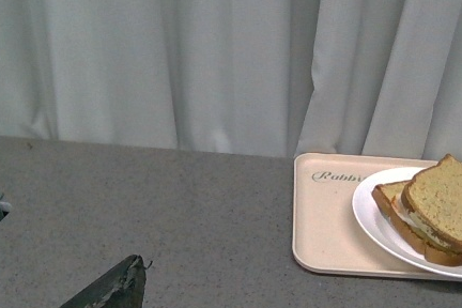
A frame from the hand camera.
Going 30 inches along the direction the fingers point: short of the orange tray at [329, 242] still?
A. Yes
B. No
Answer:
B
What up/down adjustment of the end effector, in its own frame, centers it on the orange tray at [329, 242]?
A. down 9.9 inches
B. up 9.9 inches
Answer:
A
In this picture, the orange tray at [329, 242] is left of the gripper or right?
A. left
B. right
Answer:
B
